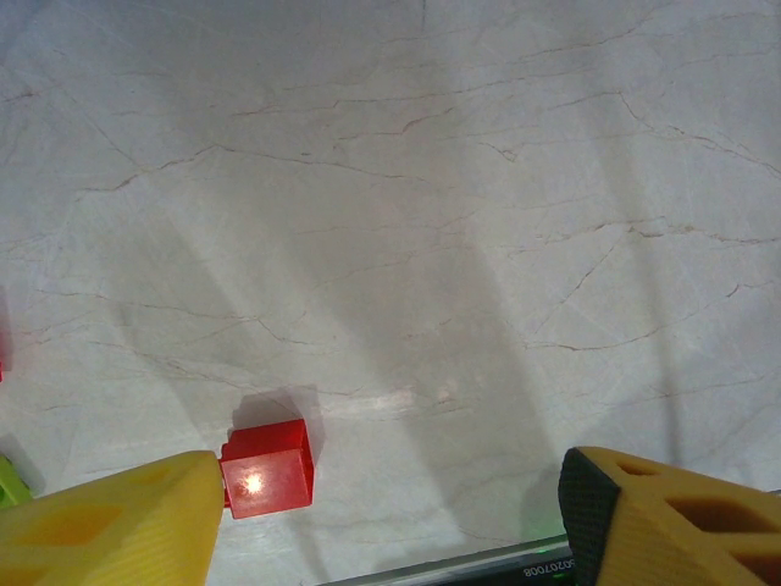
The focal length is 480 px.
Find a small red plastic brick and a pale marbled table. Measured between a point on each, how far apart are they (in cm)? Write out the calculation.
Small red plastic brick: pixel (266, 466), depth: about 22.7 cm
Pale marbled table: pixel (427, 183), depth: about 24.0 cm
Difference in the image plane: about 15.8 cm
Depth difference = 24.0 - 22.7 = 1.3 cm
Distance = sqrt(difference in the image plane^2 + depth difference^2) = sqrt(15.8^2 + 1.3^2) = 15.9 cm
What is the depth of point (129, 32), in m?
0.214
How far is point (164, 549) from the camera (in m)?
0.070
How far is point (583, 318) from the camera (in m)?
0.263
